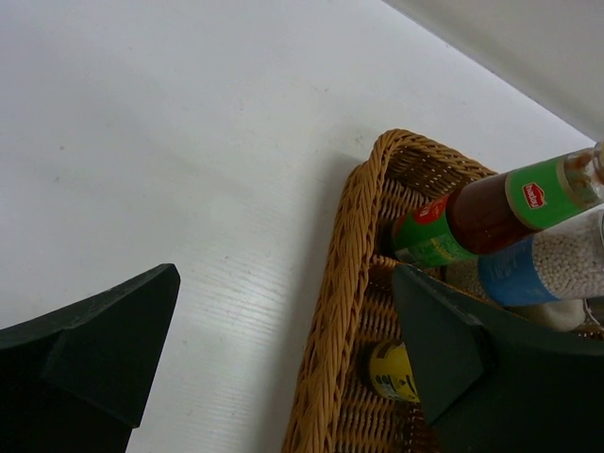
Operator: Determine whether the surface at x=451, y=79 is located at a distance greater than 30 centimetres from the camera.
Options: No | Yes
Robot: Yes
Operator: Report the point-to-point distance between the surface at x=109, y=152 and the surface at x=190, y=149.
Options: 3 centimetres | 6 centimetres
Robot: 6 centimetres
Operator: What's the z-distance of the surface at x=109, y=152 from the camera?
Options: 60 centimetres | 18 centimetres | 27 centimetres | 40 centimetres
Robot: 27 centimetres
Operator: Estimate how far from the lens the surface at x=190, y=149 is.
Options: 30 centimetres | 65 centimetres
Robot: 30 centimetres
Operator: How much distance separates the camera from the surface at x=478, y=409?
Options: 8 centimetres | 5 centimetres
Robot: 8 centimetres
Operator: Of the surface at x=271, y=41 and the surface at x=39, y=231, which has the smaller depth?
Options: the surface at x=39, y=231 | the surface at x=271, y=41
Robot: the surface at x=39, y=231
